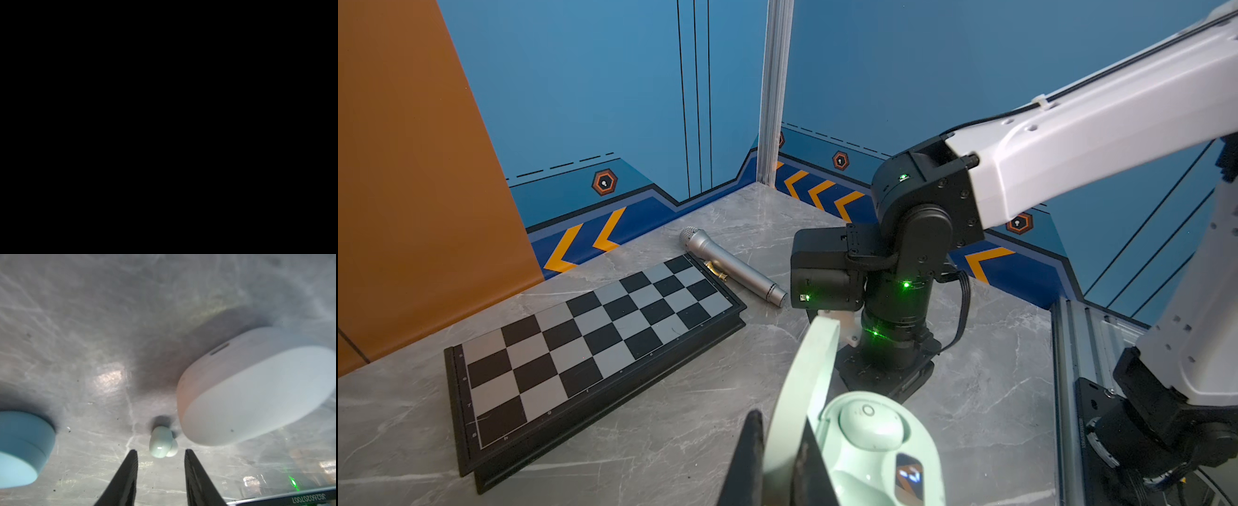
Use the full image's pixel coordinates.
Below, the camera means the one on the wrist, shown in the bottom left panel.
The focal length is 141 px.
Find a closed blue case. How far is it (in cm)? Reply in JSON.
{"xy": [1, 451], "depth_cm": 6.5}
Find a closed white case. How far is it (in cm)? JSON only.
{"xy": [258, 388], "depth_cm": 4.8}
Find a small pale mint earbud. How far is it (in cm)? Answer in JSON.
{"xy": [161, 442], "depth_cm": 9.0}
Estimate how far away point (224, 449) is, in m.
0.122
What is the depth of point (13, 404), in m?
0.081
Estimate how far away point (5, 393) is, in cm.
7.6
